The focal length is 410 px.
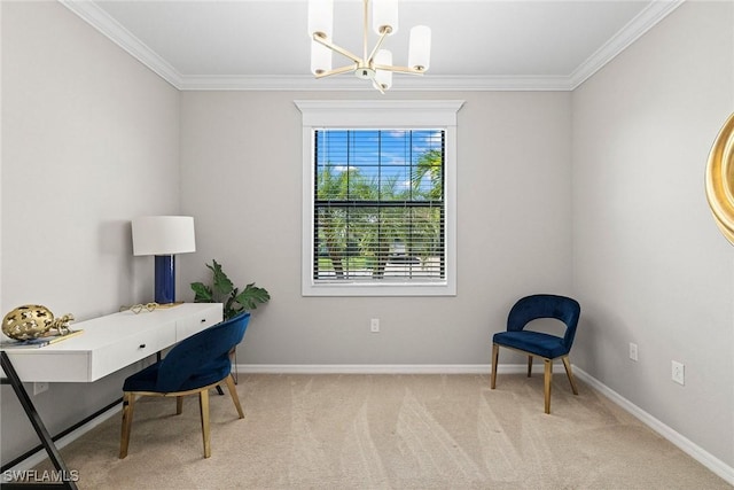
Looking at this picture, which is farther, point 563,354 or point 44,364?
point 563,354

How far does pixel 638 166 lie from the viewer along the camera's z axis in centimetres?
285

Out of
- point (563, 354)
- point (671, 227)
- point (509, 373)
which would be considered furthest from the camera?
point (509, 373)

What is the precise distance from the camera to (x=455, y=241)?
12.5 feet

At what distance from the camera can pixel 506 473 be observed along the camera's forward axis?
2.18 m

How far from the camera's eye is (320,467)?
2.24 meters

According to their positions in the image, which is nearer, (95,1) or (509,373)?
(95,1)

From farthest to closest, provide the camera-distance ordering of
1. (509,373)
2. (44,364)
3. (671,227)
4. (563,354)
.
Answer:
(509,373)
(563,354)
(671,227)
(44,364)

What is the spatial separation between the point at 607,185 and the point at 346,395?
262cm

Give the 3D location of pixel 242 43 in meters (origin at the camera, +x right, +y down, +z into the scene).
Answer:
(-0.94, -1.52, 3.11)

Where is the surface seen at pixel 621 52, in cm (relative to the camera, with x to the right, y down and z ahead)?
(187, -142, 304)

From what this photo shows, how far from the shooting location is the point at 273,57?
3354 millimetres

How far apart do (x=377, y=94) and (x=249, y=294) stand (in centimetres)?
213

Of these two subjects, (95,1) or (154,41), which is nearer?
(95,1)

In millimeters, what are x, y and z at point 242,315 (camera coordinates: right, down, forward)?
(-772, 434, 2568)

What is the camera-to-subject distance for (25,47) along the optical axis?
2195 mm

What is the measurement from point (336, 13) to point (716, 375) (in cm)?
308

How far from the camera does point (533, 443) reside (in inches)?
97.8

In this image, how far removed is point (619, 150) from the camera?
306cm

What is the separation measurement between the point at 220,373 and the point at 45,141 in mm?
1646

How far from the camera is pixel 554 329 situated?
3.77 metres

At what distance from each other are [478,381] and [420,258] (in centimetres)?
119

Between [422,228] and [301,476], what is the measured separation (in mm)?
2371
